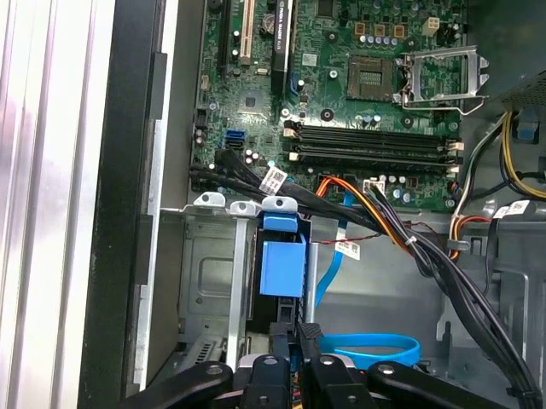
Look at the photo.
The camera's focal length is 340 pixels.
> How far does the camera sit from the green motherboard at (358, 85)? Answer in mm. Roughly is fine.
Approximately 312 mm.
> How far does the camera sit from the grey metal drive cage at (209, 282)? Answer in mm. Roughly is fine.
Approximately 316 mm.
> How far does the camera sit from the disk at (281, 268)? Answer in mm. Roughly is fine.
Approximately 164 mm.
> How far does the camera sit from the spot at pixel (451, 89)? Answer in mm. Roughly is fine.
Approximately 313 mm.
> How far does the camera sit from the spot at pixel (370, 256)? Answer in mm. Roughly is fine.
Approximately 325 mm.
